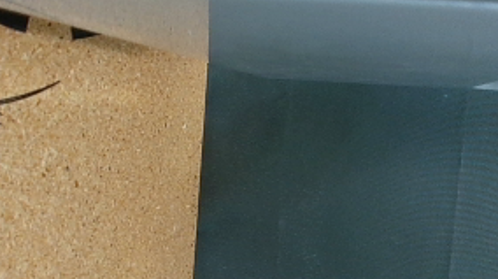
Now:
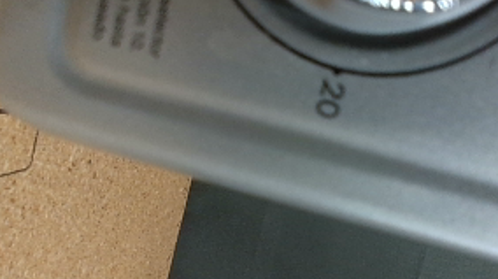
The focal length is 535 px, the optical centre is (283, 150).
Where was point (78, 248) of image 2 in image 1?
[71, 263]
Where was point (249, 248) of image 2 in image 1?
[269, 256]
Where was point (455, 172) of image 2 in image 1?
out of view
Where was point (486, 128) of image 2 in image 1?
out of view
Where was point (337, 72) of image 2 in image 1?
out of view
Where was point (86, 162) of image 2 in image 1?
[63, 168]
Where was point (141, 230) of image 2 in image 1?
[147, 248]
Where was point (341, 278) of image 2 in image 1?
[369, 270]
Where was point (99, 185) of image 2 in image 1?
[84, 194]
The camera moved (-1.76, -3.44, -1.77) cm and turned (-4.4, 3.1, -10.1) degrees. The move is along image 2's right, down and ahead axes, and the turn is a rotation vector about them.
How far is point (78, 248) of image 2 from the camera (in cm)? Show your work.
Same point in image 1: (71, 263)
Lens distortion: small
With the camera's turn undone = (71, 263) rotated by (4.4, -3.1, 10.1) degrees = (26, 181)
Shift in y = 181 - 248 = -67 px
Pixels from centre = 181 - 150 = 31 px
Depth = (focal length * move down - pixels from centre * move ahead) / shift = (535 * (-3.44) - 31 * (-1.77)) / (-67) = (-1840.4 - (-54.87)) / (-67) = -1785.53 / (-67) = 26.6 cm
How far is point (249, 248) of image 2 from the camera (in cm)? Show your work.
Same point in image 1: (269, 256)
Lens distortion: small
With the camera's turn undone = (269, 256) rotated by (4.4, -3.1, 10.1) degrees = (226, 208)
Shift in y = 208 - 248 = -40 px
Pixels from centre = 208 - 150 = 58 px
Depth = (focal length * move down - pixels from centre * move ahead) / shift = (535 * (-3.44) - 58 * (-1.77)) / (-40) = (-1840.4 - (-102.66)) / (-40) = -1737.74 / (-40) = 43.4 cm
